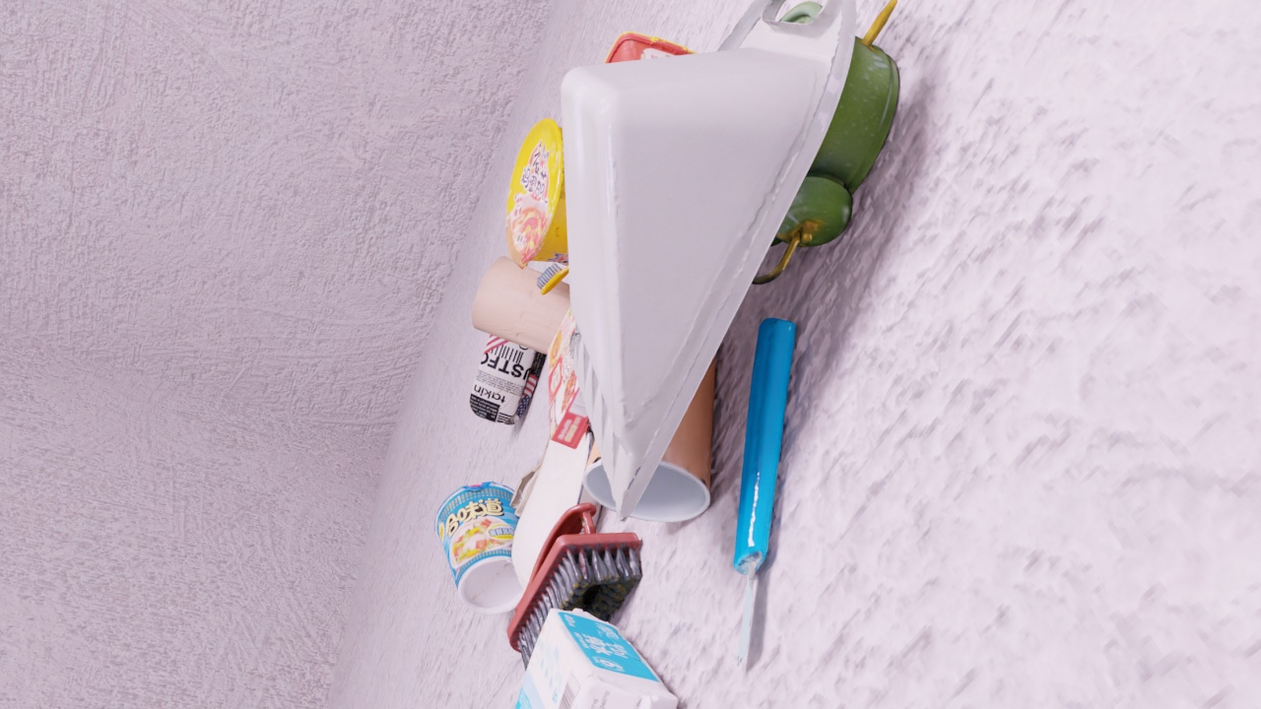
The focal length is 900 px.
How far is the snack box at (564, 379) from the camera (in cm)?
77.8
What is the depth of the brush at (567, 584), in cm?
66.1
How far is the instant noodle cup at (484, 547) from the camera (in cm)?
90.5
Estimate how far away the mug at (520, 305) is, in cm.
96.4
